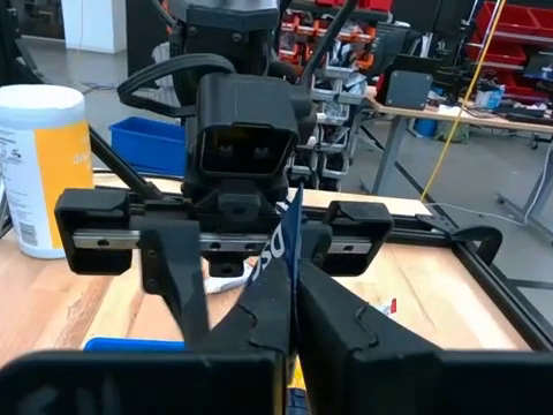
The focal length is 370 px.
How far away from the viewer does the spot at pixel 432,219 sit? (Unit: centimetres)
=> 70.7 centimetres
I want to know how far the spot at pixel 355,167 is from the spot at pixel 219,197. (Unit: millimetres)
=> 3154 millimetres
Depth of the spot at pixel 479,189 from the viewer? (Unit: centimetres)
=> 327.7 centimetres
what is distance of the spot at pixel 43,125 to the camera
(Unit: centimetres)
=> 40.6 centimetres
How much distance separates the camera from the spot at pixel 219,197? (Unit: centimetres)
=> 20.0 centimetres
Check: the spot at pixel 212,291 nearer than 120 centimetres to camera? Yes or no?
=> Yes
